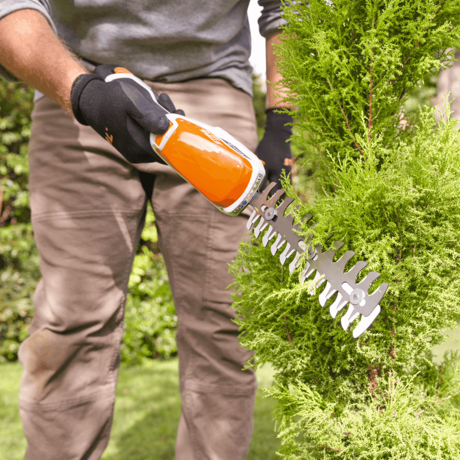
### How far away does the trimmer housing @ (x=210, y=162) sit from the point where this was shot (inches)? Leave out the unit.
29.9

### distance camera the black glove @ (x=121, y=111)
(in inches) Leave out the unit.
31.1

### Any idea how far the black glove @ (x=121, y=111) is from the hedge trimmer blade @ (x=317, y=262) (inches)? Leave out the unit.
13.1

